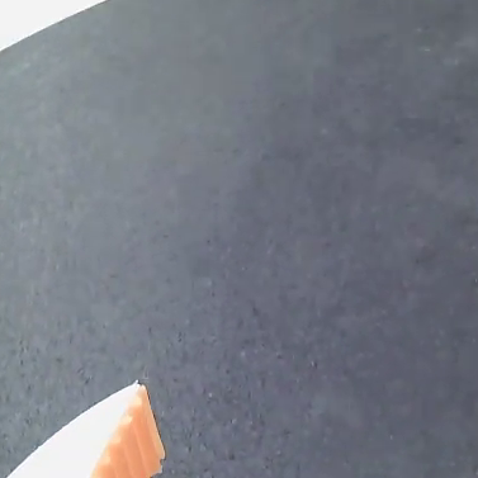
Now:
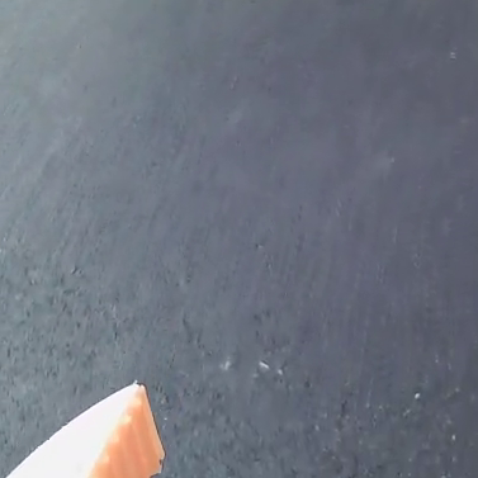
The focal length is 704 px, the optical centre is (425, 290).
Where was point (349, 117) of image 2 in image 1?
[435, 424]
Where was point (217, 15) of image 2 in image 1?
[287, 263]
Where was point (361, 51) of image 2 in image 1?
[446, 338]
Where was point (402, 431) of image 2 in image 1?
out of view
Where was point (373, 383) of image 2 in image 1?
out of view
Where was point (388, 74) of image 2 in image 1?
[474, 371]
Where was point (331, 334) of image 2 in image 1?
out of view
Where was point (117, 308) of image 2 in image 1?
out of view
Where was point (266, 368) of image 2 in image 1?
out of view
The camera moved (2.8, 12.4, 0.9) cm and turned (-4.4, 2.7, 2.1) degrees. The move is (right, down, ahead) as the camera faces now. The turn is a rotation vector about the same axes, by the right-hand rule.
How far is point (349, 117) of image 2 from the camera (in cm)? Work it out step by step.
Match in image 1: (435, 424)
Lens distortion: too large to triangulate
Depth ≈ 33.2 cm
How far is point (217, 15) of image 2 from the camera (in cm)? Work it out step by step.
Match in image 1: (287, 263)
Lens distortion: too large to triangulate
Depth ≈ 37.6 cm
